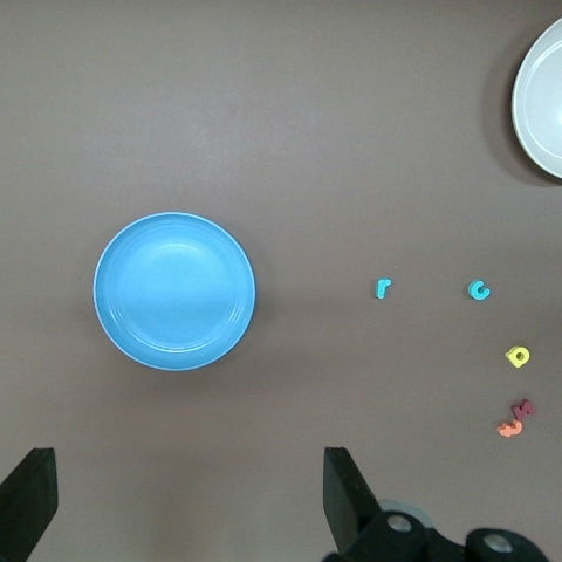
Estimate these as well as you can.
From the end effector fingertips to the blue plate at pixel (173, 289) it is 0.415 meters.
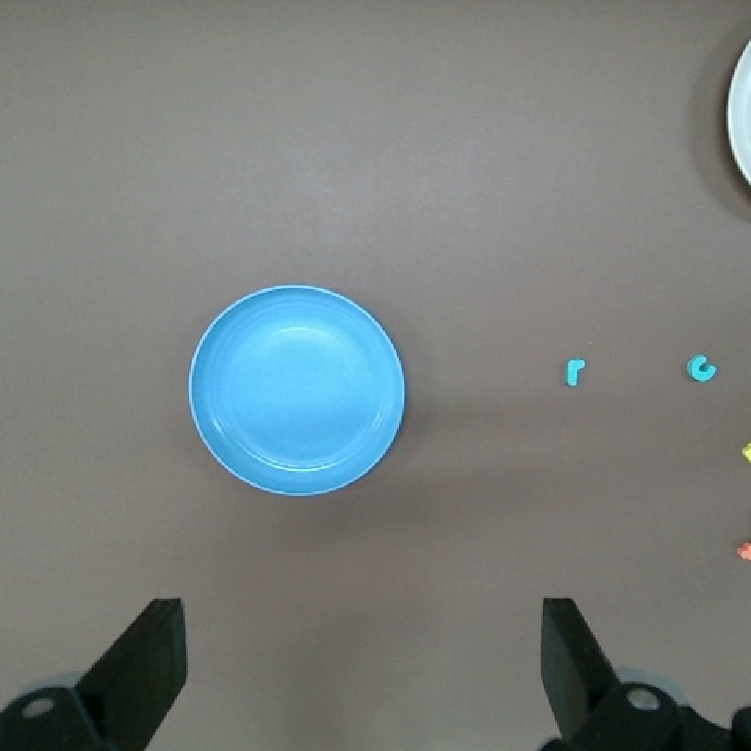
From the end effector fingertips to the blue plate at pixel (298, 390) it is 0.424 meters.
